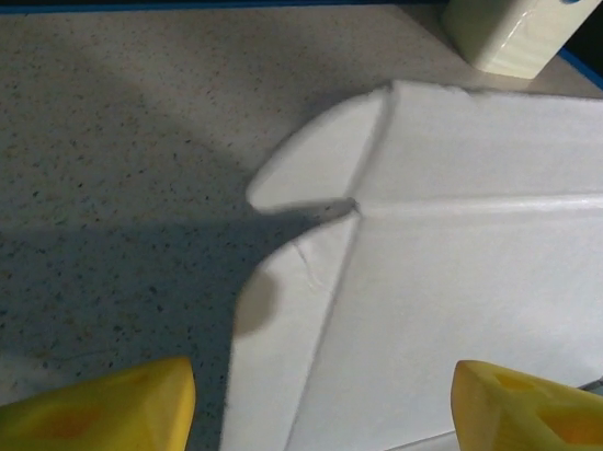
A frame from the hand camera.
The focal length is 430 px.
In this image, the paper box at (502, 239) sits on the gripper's right.
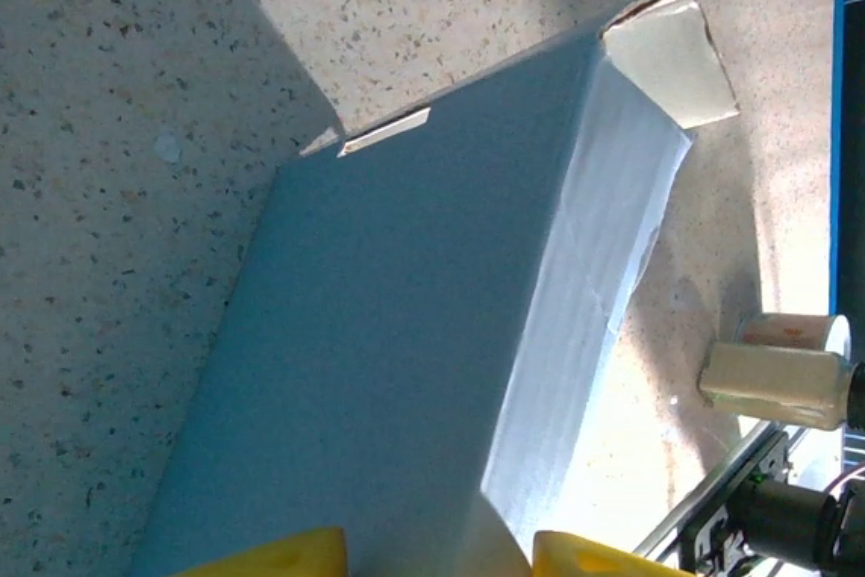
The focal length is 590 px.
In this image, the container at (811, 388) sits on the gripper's right.
